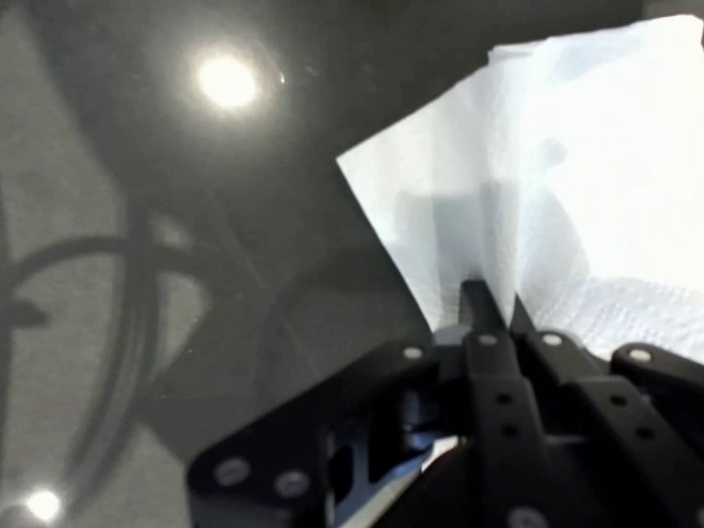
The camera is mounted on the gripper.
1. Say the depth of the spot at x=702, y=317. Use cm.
16.1
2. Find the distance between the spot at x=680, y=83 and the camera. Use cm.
14.8
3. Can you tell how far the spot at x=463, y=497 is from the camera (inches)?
3.2
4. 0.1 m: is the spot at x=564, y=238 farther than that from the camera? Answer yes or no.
Yes.
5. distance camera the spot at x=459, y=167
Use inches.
6.2
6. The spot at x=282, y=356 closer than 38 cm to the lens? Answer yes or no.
Yes.
